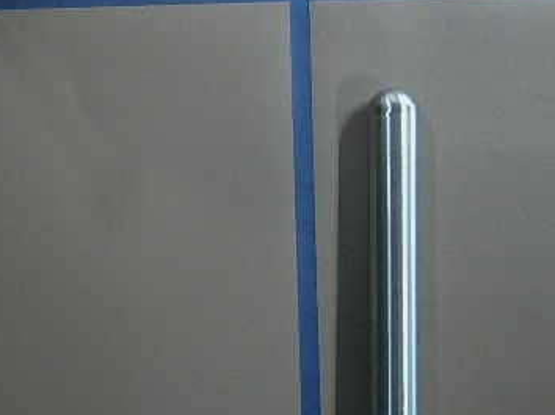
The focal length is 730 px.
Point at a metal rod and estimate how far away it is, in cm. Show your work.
Pixel: (392, 113)
Edges: (372, 274), (416, 274)
Size in pixels = 416 - 372 = 44 px
Physical size ~ 2.1 cm
Distance from the camera = focal length * physical size / size in pixels = 730 * 2.1 / 44 = 34.8 cm
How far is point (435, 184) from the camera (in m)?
0.360
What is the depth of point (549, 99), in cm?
35.9
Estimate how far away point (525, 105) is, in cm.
35.9
